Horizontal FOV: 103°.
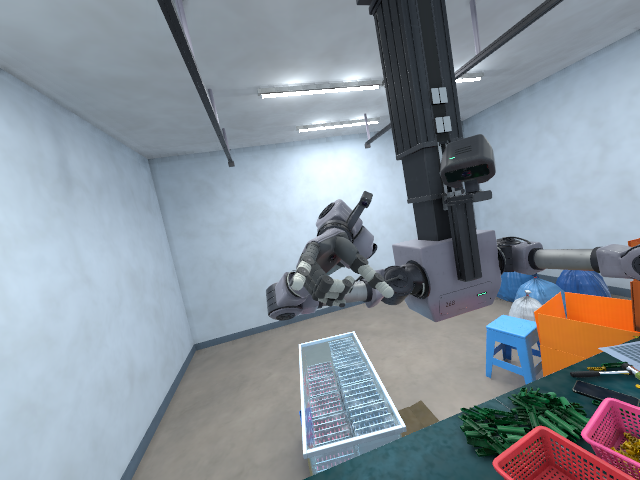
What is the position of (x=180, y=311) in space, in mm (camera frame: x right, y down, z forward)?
(-1915, 981, 3509)

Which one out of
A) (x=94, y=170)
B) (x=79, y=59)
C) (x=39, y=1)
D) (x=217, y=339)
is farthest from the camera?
(x=217, y=339)

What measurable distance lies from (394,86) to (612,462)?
125.0 cm

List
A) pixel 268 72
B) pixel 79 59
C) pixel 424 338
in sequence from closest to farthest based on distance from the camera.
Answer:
pixel 79 59, pixel 268 72, pixel 424 338

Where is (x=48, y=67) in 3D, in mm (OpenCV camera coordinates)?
(-1659, -1054, 1563)

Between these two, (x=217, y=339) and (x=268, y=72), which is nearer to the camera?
(x=268, y=72)

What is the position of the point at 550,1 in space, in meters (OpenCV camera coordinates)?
(1.160, -1.200, 1.287)

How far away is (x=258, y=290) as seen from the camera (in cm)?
393.8

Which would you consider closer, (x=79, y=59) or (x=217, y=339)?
(x=79, y=59)

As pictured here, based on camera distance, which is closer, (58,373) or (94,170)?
(58,373)

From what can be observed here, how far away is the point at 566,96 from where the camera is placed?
3.149 m

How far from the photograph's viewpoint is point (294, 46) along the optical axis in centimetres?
179.8

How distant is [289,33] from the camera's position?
166.4 cm

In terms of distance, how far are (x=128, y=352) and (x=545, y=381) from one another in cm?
278.6

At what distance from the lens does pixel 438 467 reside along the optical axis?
81.4cm

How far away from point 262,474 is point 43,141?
2651 millimetres

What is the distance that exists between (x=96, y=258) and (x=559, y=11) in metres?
4.070

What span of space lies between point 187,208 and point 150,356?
77.94 inches

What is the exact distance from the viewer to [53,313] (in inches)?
59.09

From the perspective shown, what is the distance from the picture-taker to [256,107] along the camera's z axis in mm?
2603

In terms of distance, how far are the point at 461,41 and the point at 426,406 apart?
295.2 centimetres

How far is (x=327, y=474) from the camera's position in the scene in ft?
2.818

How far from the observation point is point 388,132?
432.2cm
